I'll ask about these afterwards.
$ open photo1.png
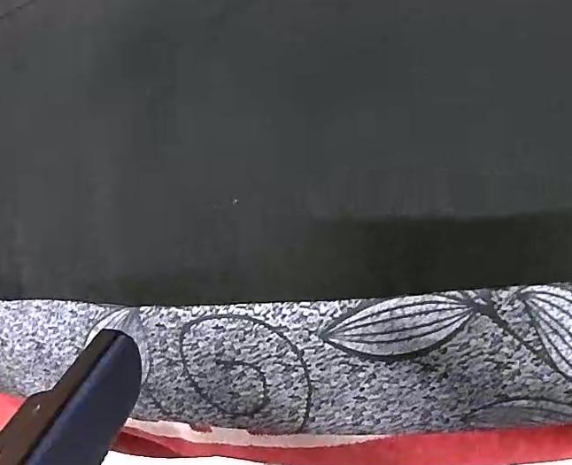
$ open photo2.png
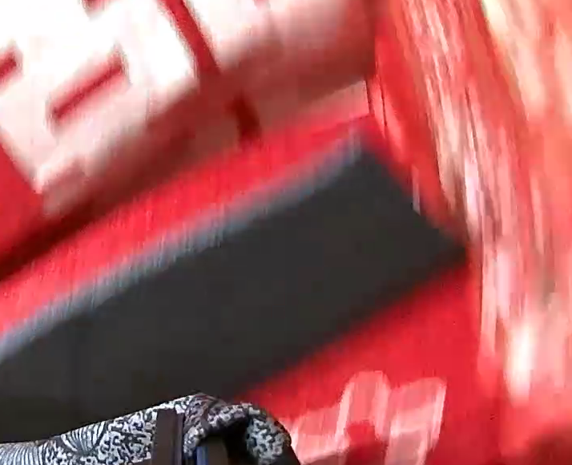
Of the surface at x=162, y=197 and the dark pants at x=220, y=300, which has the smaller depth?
dark pants at x=220, y=300
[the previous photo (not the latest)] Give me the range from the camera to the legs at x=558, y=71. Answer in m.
0.157
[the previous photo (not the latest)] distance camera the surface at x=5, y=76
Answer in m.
0.252
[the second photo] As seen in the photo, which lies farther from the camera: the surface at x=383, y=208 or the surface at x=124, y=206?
surface at x=124, y=206
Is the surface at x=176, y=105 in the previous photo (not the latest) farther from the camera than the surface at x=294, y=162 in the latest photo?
No.
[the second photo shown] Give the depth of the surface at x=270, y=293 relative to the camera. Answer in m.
0.318
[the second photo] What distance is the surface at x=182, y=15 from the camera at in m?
0.317
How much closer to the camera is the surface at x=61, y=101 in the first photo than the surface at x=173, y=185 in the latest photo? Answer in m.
0.184
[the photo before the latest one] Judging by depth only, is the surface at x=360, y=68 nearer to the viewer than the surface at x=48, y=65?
Yes.
